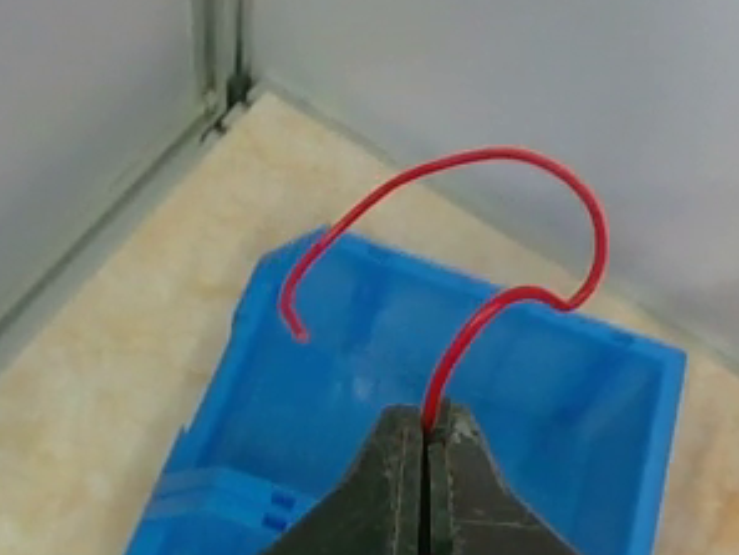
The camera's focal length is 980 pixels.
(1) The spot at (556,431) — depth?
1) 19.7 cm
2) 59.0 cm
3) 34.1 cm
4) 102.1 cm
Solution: 2
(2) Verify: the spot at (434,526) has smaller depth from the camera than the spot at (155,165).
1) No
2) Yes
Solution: 2
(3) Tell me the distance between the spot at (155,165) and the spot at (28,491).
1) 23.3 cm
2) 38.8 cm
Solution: 1
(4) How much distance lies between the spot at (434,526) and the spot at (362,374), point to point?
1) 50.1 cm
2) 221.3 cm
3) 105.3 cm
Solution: 1
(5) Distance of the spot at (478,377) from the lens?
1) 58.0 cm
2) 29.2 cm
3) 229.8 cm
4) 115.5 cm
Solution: 1
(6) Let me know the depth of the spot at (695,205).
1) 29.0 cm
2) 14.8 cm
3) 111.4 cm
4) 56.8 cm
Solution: 4
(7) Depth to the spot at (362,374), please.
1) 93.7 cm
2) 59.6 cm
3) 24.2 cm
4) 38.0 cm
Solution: 2
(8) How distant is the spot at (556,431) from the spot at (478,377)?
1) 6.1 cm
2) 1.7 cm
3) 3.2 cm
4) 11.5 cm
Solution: 1
